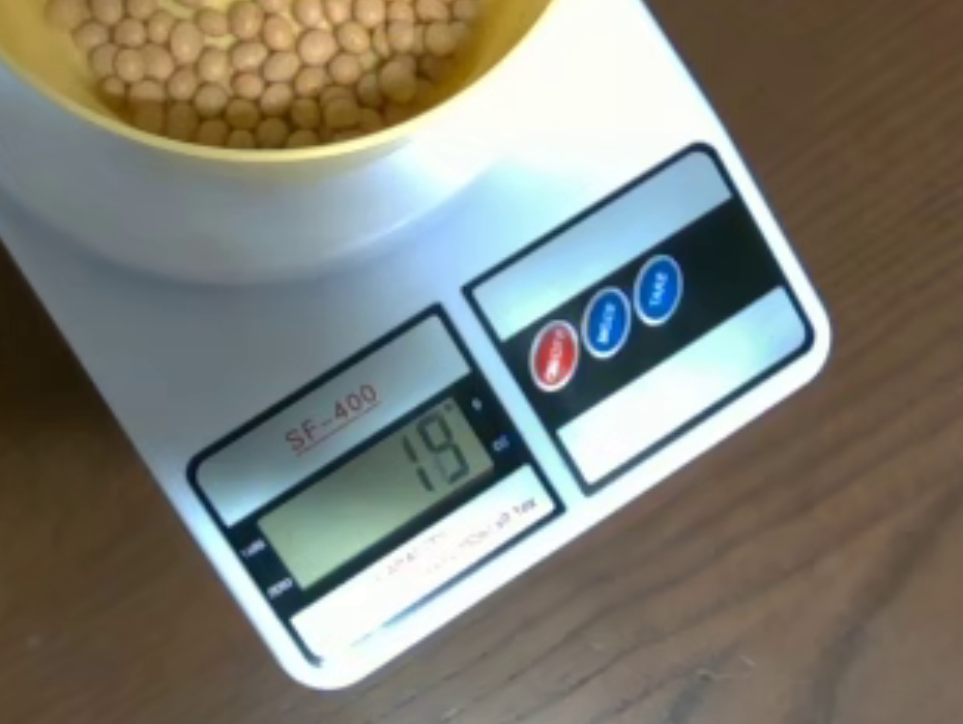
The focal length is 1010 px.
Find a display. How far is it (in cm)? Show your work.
Pixel: (427, 461)
Opposite edges: (277, 556), (471, 432)
Size in the image = √((471 − 277)² + (556 − 432)²) = 230 px
Physical size ≈ 5.1 cm
Depth = focal length × physical size / size in the image = 1010 × 5.1 / 230 = 22.4 cm
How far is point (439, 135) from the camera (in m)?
0.20
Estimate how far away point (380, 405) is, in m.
0.22
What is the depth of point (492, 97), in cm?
21.1
